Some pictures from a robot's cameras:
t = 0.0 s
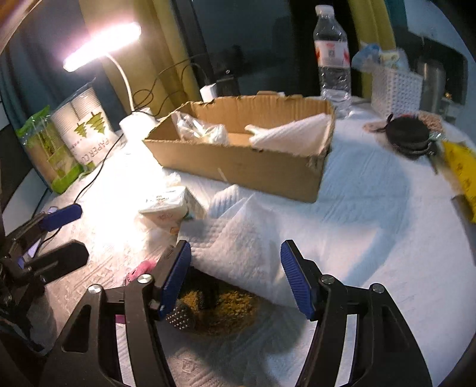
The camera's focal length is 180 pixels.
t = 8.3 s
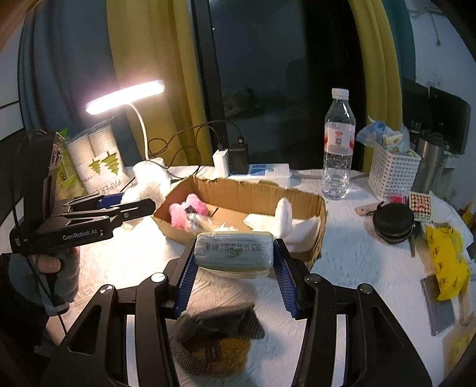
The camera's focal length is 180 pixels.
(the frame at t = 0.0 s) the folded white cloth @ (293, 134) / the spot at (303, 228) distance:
4.2 inches
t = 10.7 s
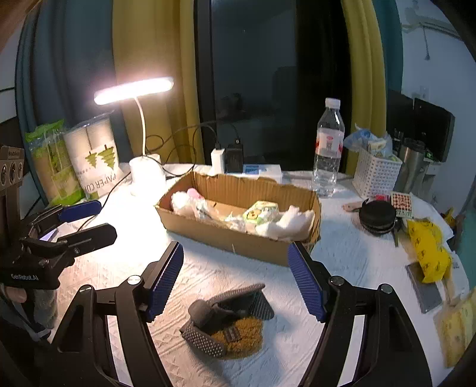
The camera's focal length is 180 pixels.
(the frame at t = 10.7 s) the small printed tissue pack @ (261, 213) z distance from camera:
12.1 inches
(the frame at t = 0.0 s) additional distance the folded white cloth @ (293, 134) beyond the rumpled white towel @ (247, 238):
2.7 inches
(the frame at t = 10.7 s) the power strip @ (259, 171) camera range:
18.4 inches
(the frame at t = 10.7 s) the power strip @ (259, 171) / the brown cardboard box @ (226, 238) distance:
9.9 inches
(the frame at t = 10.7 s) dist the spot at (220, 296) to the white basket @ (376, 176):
16.3 inches
